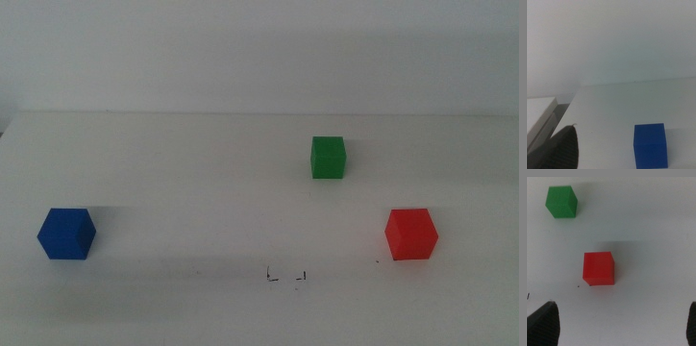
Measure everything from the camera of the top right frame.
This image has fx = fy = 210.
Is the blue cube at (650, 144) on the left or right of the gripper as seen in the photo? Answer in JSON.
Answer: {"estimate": "right"}
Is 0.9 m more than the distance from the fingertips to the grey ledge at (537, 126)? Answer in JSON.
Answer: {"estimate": true}
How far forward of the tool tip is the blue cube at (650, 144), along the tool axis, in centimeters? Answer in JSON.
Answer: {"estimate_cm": 15.7}
